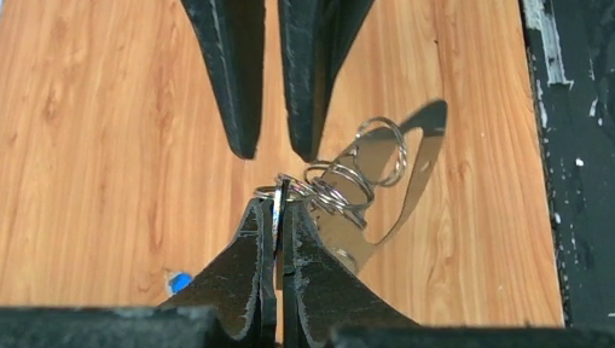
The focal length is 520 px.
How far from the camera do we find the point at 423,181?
16.87 inches

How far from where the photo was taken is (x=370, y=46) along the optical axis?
48.4 cm

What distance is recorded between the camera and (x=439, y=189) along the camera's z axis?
0.425 m

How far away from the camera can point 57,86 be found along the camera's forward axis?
655 millimetres

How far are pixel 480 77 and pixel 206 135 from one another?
0.887 ft

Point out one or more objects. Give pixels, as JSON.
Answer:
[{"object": "silver key", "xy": [399, 184]}]

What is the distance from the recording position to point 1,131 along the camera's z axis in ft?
2.229

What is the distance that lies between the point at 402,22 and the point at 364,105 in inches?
3.38

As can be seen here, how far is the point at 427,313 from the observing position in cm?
40.4

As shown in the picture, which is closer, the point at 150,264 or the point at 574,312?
the point at 574,312

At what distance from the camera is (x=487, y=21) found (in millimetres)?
445

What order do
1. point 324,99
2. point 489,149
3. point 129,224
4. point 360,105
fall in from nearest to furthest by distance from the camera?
point 324,99
point 489,149
point 360,105
point 129,224

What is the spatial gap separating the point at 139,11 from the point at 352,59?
0.988 ft

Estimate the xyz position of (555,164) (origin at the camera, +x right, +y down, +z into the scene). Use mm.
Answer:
(183, -7, 394)

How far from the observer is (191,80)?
0.562 m

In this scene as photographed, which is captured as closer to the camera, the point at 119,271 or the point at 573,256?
the point at 573,256

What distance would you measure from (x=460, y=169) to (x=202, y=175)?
0.250 m

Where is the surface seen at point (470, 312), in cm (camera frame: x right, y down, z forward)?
(11.9, 10.1, 39.3)
